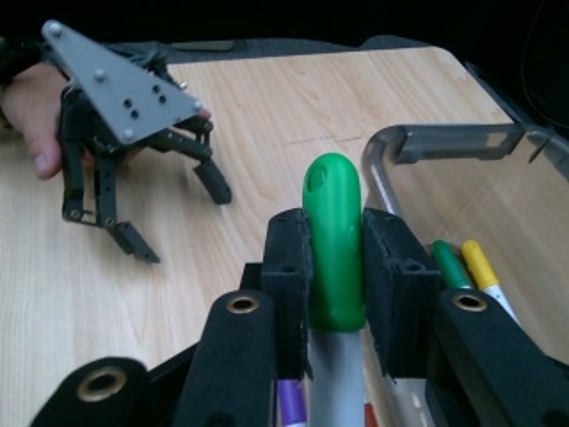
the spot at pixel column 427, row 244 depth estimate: 13.8 inches.
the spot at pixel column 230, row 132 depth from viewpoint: 16.1 inches.
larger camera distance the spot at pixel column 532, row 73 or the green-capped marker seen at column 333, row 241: The spot at pixel column 532, row 73.
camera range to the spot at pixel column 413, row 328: 2.9 inches.
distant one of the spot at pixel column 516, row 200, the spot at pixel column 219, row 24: The spot at pixel column 219, row 24.
